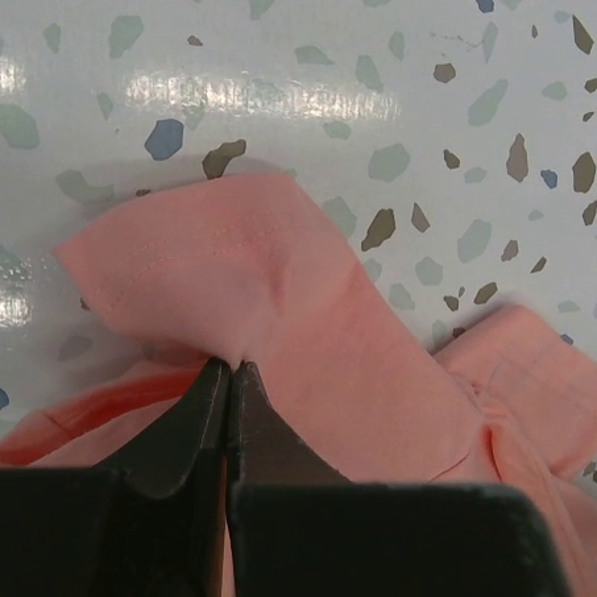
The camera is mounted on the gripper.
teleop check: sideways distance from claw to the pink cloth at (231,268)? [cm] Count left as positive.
0.2

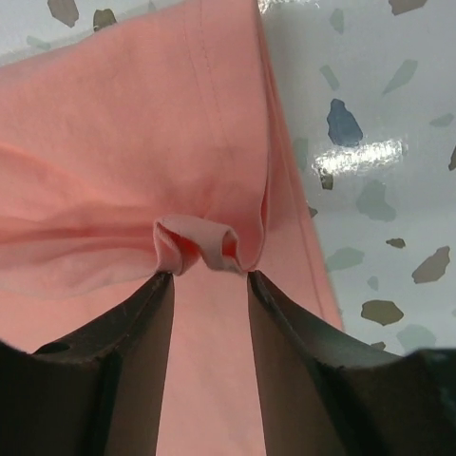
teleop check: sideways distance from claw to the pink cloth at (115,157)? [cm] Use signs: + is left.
4.1

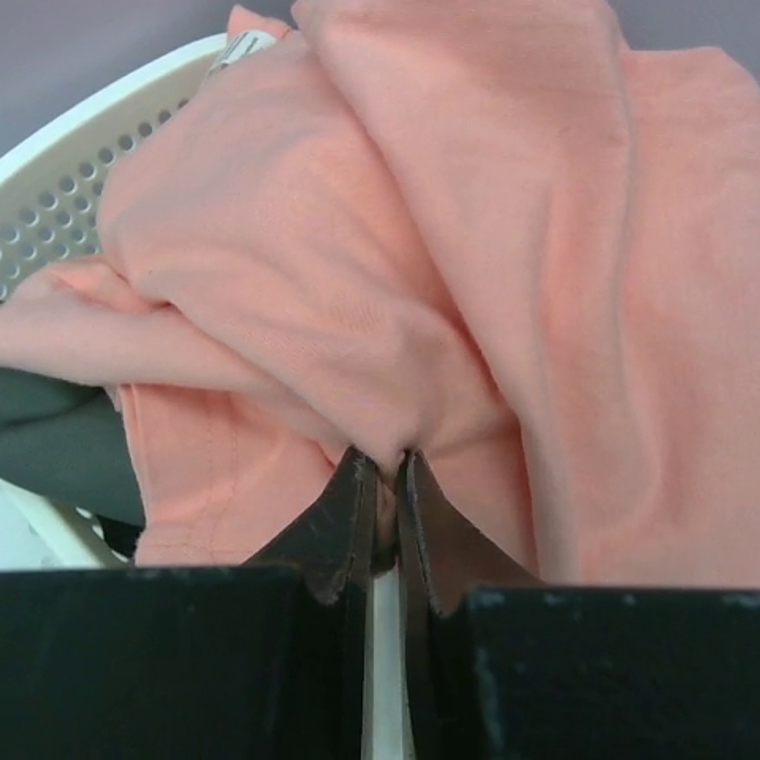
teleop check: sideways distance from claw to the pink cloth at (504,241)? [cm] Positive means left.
-2.5

